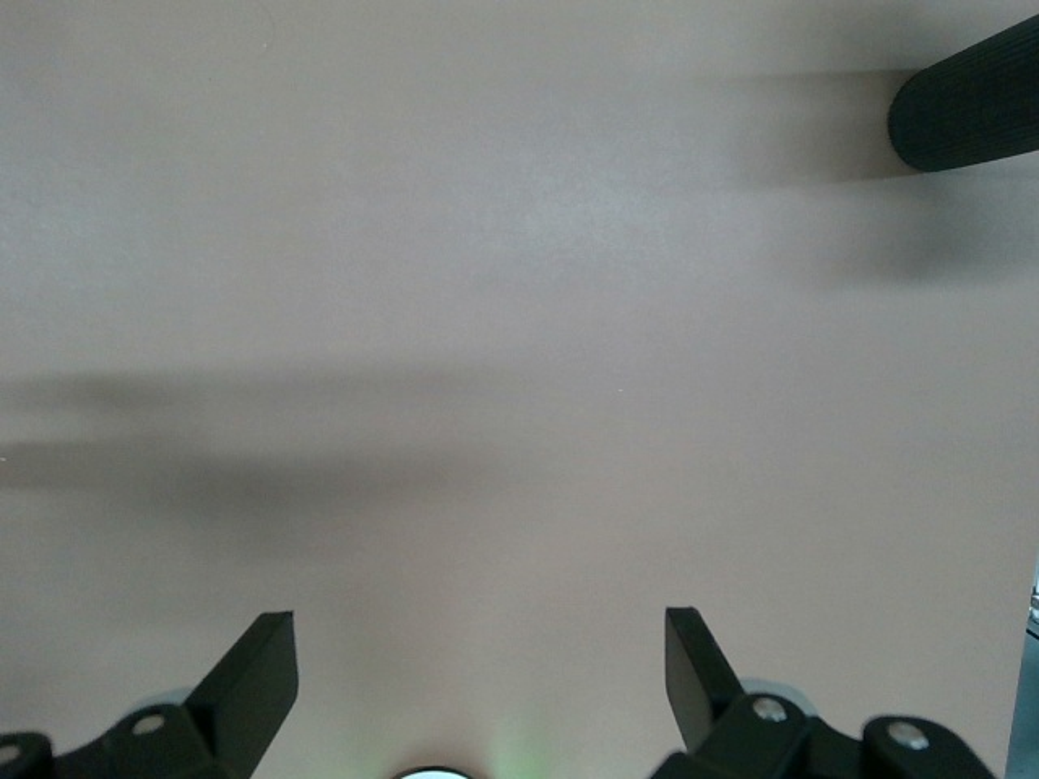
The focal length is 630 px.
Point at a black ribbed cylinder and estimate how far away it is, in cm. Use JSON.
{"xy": [968, 109], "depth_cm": 48.9}
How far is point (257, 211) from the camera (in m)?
0.587
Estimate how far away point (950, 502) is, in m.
0.674
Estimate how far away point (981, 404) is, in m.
0.654
